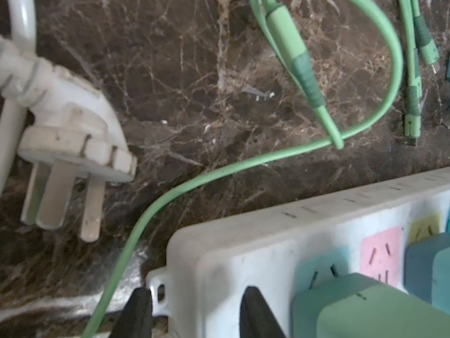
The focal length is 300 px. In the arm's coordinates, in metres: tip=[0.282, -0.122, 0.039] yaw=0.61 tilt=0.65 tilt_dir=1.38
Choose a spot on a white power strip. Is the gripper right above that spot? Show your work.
White power strip: at (257, 252)
Going straight down, the gripper lands at: (187, 294)
Error right in the image ~ 0.025 m
Error up in the image ~ 0.010 m
Image right, in the arm's axes = (cos(yaw), sin(yaw)) = (cos(0.61), sin(0.61)) = (0.820, 0.573)
Image up, in the arm's axes = (-sin(yaw), cos(yaw)) = (-0.573, 0.820)
Move = error right * image right + error up * image up = 0.025 * (0.820, 0.573) + 0.010 * (-0.573, 0.820) = (0.015, 0.023) m
Goal = tip + move = (0.282, -0.122) + (0.015, 0.023) = (0.297, -0.099) m
Length of the move = sqrt(0.015**2 + 0.023**2) = 0.027 m
Lined up (within 0.02 m)? 0.027 >= 0.02, so no
